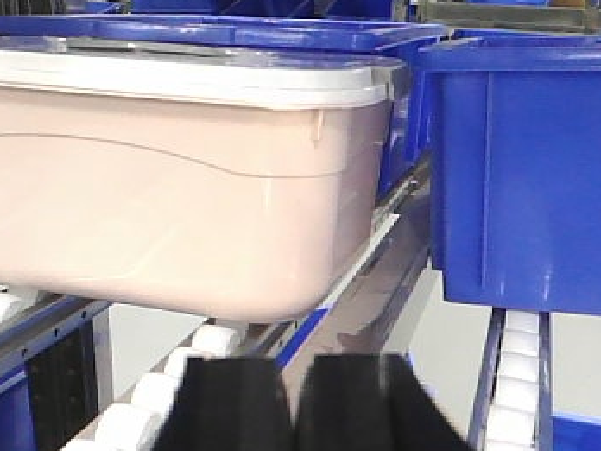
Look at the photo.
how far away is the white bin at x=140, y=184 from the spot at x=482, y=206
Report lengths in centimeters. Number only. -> 21.3
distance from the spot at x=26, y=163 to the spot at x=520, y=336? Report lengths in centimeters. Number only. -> 31.0
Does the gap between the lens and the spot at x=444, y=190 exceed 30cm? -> Yes
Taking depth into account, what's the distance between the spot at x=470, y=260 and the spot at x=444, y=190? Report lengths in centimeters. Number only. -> 4.8
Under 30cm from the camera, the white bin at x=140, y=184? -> No
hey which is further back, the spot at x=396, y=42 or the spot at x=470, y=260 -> spot at x=396, y=42
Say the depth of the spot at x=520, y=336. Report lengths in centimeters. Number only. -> 52.3
